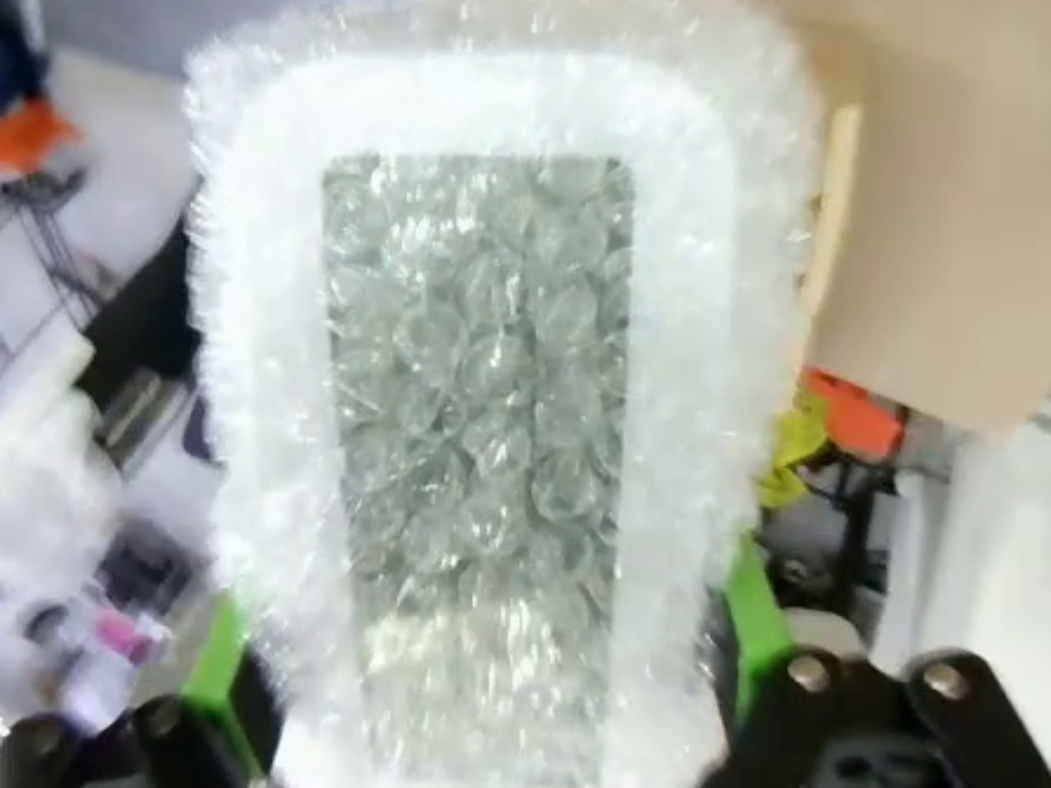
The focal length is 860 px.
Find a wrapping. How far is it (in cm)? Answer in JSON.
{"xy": [501, 217], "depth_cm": 9.9}
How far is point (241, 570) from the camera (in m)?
0.116
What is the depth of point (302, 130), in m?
0.099
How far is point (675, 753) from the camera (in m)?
0.120
